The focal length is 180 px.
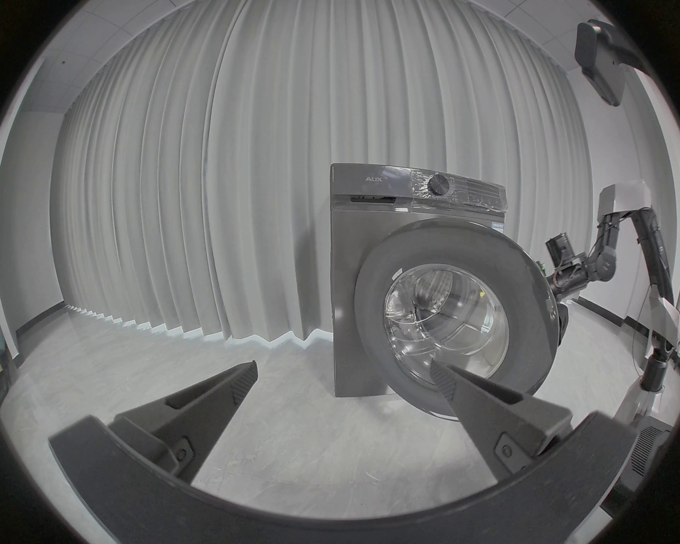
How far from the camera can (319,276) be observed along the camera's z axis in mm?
1020

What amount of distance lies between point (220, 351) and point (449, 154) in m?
1.691

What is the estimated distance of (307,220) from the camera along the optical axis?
927 millimetres

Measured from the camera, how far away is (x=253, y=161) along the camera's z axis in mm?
753

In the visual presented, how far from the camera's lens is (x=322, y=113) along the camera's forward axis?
2.484 ft

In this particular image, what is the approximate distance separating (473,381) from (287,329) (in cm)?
112.1

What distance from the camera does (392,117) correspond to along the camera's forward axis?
0.806 m

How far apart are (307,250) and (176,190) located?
33.75 inches

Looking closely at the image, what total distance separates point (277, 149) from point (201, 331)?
1.214 metres

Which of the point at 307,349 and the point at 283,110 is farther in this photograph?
the point at 307,349

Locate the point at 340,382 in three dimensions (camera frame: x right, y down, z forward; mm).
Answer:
(4, 423, 640)

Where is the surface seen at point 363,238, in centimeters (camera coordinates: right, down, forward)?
(6.3, -9.1, 49.3)

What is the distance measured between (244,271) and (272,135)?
715 millimetres

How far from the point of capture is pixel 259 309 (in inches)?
38.02

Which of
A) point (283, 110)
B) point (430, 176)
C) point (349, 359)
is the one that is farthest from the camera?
point (283, 110)

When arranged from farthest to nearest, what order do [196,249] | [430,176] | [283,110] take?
[196,249], [283,110], [430,176]

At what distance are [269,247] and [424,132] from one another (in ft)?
3.410

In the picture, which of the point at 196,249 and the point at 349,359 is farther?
the point at 196,249

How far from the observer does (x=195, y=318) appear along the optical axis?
3.313 feet

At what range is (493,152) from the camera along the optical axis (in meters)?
0.795

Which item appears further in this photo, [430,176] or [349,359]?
[349,359]

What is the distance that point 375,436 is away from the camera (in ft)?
1.674

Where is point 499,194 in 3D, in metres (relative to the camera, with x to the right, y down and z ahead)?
(0.531, -0.259, 0.465)
